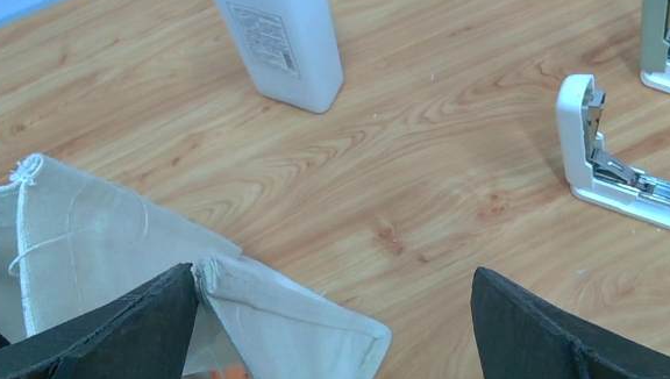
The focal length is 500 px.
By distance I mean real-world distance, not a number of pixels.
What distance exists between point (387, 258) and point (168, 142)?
0.236 metres

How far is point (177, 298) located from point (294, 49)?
0.948ft

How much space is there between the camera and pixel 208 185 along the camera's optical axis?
0.450 m

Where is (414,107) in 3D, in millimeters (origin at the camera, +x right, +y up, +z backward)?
(71, 72, -453)

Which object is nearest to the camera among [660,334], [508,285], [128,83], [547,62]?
[508,285]

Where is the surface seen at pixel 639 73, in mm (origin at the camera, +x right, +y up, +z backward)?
(261, 99, -433)

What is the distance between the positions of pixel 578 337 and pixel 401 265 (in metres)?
0.304

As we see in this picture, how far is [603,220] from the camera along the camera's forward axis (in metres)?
0.385

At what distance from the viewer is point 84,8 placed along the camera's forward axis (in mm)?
569

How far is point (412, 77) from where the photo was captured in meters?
0.466

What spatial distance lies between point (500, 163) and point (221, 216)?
0.240 meters

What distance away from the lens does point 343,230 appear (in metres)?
0.413

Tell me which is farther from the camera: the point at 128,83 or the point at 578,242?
the point at 128,83

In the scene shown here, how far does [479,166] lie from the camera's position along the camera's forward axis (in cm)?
41.9

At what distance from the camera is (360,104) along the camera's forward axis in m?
0.463

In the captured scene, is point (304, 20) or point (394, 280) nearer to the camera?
point (304, 20)

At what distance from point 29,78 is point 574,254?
1.822ft

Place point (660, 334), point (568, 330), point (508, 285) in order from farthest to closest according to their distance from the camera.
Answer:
1. point (660, 334)
2. point (508, 285)
3. point (568, 330)

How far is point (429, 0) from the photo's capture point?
0.501 metres

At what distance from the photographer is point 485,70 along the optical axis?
1.503 feet

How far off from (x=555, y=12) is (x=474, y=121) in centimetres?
14.0

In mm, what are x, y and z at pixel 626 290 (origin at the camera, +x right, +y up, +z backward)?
(213, -74, -361)
